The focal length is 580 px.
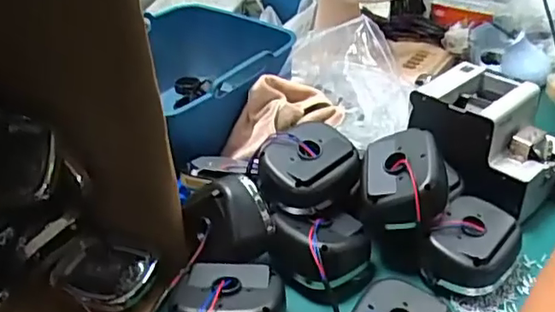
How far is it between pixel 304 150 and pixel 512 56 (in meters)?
0.544

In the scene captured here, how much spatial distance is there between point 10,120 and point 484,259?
0.530m

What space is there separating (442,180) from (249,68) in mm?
362

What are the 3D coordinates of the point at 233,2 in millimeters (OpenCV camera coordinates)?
(-96, -343, 1306)

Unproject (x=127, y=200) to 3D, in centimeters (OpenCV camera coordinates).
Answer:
(-17.2, 5.1, 67.6)

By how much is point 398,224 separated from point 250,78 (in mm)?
353

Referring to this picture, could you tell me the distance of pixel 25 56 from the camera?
24.37 inches

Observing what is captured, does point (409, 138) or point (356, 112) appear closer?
point (409, 138)

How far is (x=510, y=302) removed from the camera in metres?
0.628

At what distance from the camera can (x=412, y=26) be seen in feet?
3.670

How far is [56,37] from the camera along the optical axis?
58.6 centimetres

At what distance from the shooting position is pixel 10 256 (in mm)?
652

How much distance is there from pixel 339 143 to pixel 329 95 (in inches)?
6.95

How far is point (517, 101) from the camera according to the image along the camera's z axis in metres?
0.716

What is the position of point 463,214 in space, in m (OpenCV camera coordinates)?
(0.214, 0.067, 0.655)

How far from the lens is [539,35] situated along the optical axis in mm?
1146

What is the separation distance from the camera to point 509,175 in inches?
27.61

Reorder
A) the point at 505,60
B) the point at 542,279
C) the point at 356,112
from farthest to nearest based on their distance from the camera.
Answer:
the point at 505,60, the point at 356,112, the point at 542,279

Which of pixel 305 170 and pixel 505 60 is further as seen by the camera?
pixel 505 60

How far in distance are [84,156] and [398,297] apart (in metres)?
0.382

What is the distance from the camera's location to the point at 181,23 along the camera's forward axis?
3.639 ft

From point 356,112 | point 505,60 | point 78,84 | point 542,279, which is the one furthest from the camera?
point 505,60

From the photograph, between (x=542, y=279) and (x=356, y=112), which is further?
(x=356, y=112)
